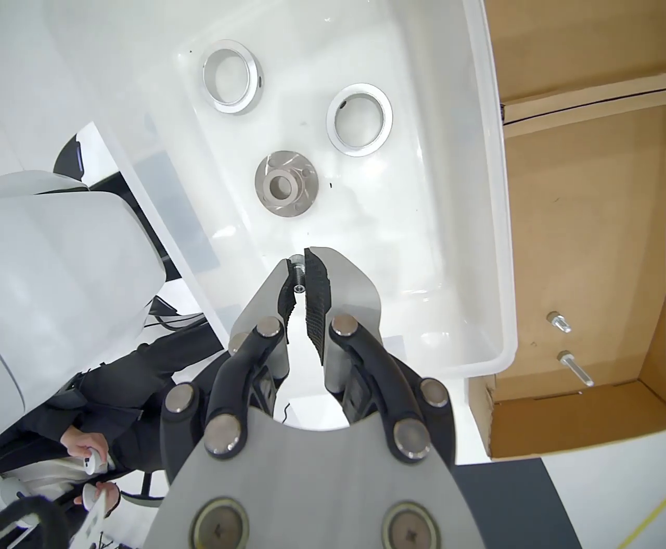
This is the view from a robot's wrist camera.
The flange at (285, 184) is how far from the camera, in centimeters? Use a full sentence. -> Relative to the camera, the flange at (285, 184) sits at a depth of 20.6 cm.
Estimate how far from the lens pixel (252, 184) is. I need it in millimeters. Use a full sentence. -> Looking through the camera, pixel (252, 184) is about 231 mm away.
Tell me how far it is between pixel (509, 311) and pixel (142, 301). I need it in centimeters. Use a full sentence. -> The segment joining pixel (509, 311) and pixel (142, 301) has a length of 37.2 cm.
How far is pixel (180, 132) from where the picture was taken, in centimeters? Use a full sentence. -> Pixel (180, 132) is at a depth of 21.3 cm.
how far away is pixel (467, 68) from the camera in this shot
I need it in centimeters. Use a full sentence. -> From the viewpoint of this photo, pixel (467, 68) is 10.4 cm away.
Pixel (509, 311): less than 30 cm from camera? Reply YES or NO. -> YES
